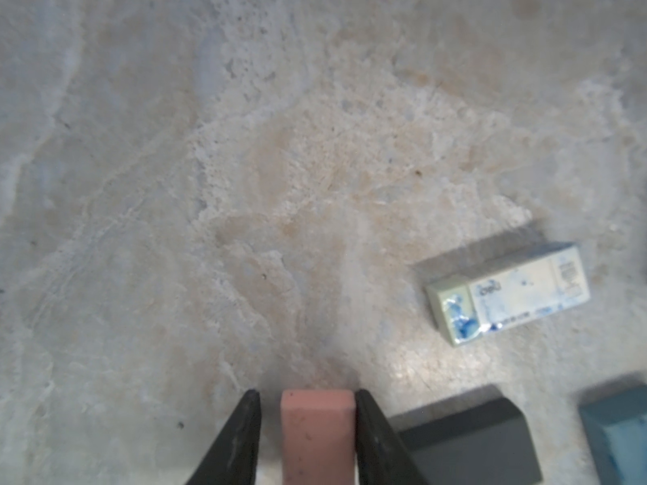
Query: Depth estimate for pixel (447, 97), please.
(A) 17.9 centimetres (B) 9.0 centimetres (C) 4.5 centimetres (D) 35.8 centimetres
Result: (B) 9.0 centimetres
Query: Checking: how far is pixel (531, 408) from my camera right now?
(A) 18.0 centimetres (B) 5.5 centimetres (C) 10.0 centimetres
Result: (C) 10.0 centimetres
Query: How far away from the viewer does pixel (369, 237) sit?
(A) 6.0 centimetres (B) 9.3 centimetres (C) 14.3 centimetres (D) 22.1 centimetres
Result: (B) 9.3 centimetres
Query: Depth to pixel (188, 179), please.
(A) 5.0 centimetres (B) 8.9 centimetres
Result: (B) 8.9 centimetres
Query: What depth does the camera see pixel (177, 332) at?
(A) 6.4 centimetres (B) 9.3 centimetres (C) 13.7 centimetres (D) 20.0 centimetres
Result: (B) 9.3 centimetres
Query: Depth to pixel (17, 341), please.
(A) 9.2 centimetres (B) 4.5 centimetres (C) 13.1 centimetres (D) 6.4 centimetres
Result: (A) 9.2 centimetres
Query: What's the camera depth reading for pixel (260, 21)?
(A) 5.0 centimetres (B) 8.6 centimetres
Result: (B) 8.6 centimetres
